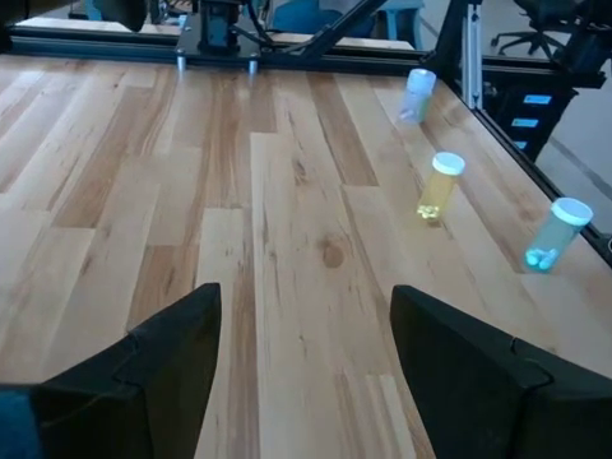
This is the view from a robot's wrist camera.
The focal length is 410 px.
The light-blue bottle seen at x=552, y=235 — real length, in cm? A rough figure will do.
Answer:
7 cm.
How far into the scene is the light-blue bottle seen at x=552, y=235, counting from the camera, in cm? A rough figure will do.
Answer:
33 cm.
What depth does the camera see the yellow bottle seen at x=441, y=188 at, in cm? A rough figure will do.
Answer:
37 cm.
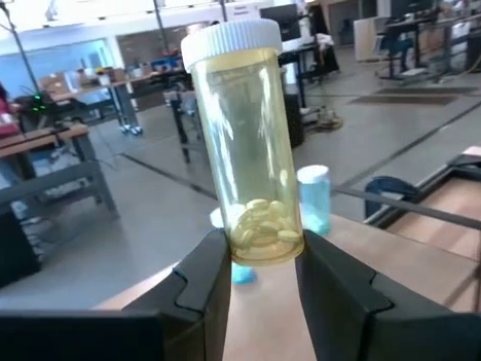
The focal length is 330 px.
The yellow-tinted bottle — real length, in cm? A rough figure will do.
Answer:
7 cm.
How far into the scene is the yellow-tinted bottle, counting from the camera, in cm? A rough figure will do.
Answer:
9 cm.
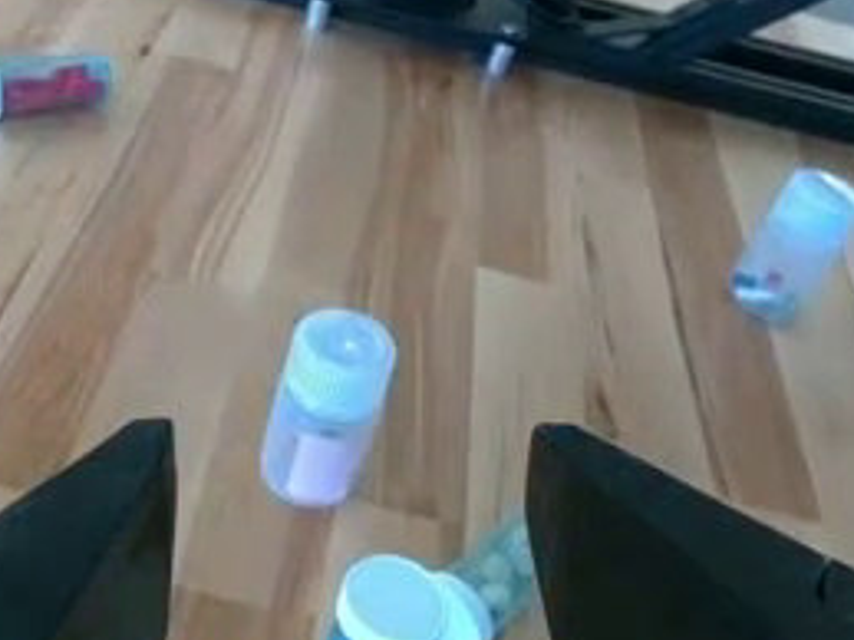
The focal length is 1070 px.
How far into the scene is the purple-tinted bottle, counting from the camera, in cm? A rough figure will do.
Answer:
32 cm.
